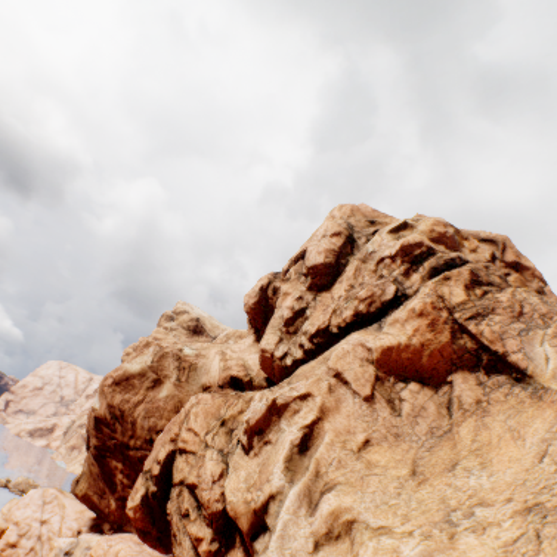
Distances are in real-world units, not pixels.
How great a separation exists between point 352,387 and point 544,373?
26.5 ft

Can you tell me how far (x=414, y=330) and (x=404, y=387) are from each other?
2.46 m

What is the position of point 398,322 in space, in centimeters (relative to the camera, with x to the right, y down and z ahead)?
(500, 202, 2073)

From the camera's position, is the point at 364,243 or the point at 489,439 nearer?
the point at 489,439

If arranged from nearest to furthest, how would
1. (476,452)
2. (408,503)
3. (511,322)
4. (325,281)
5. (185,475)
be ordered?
(408,503) < (476,452) < (185,475) < (511,322) < (325,281)

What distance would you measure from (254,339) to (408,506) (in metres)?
18.1

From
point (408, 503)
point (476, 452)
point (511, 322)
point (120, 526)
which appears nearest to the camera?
point (408, 503)

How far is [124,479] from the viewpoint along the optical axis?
33.2 metres

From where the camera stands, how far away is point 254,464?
17.7 meters

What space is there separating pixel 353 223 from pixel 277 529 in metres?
17.2

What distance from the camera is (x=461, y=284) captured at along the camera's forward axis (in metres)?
22.5

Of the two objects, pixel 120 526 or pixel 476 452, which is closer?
pixel 476 452

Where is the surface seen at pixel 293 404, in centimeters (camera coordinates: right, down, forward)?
(51, 494, 1805)

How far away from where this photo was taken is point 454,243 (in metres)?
25.9

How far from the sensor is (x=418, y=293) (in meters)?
21.4

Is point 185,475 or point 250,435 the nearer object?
point 250,435

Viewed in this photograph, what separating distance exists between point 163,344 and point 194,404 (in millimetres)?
56547

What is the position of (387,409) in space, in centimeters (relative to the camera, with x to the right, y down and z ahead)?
(421, 527, 1873)

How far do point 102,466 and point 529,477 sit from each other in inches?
1149

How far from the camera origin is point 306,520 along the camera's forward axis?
14.3 m

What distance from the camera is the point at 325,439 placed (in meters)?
16.9

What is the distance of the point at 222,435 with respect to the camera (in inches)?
811

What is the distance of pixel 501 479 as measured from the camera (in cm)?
1582
